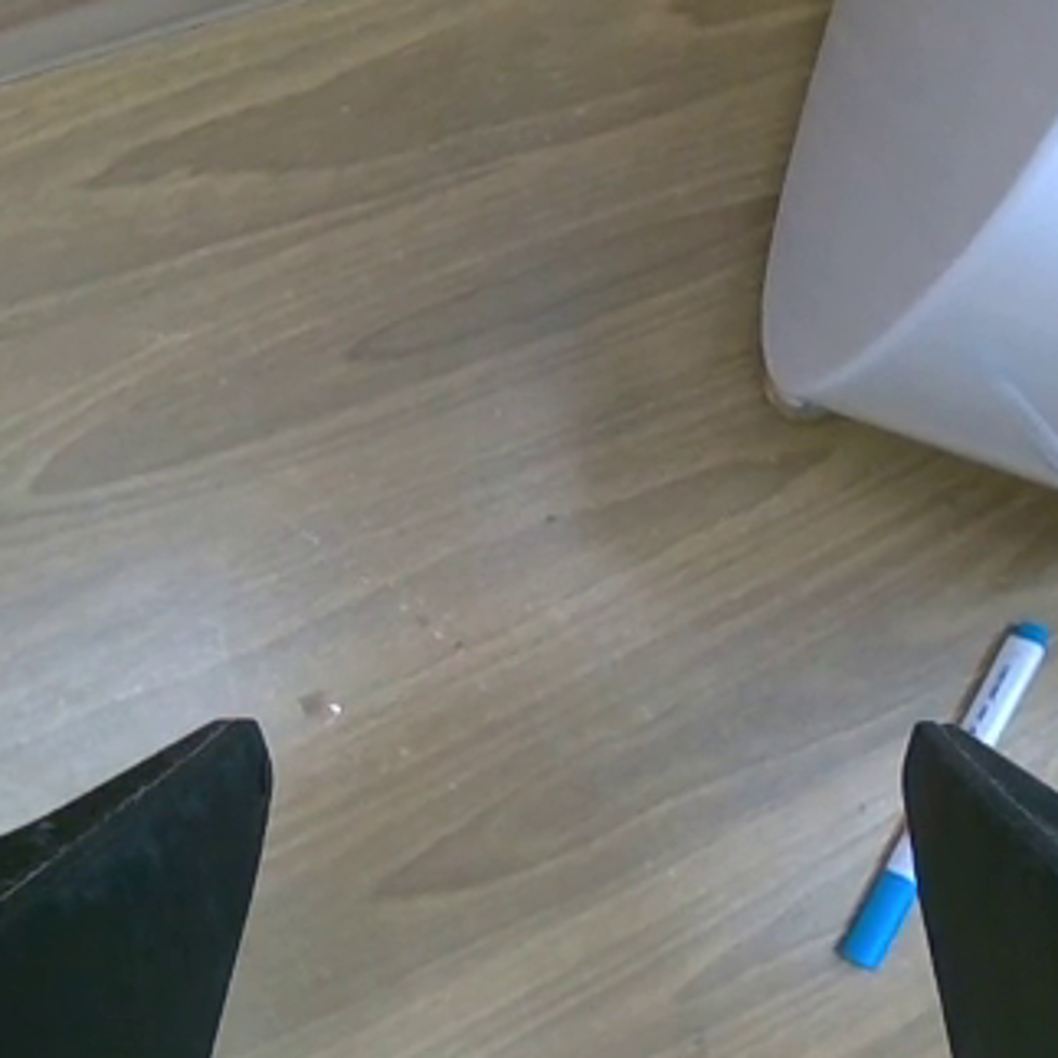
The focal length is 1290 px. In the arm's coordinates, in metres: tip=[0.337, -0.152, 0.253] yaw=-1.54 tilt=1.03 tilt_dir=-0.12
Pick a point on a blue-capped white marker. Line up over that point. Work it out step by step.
Blue-capped white marker: pixel (872, 931)
Spot straight below the gripper: (424, 758)
Offset right in the picture ≈ 0.137 m
Offset up in the picture ≈ -0.053 m
Picture right, in the arm's axes = (cos(yaw), sin(yaw)) = (cos(-1.54), sin(-1.54)) = (0.031, -1.000)
Picture up, in the arm's axes = (-sin(yaw), cos(yaw)) = (1.000, 0.031)
Move = offset right · picture right + offset up · picture up = 0.137 · (0.031, -1.000) + (-0.053) · (1.000, 0.031) = (-0.049, -0.139) m
New position = tip + move = (0.337, -0.152) + (-0.049, -0.139) = (0.288, -0.291) m
Length of the move = √((-0.049)² + (-0.139)²) = 0.147 m
Lined up before the move (within 0.02 m)? 0.147 ≥ 0.02, so no
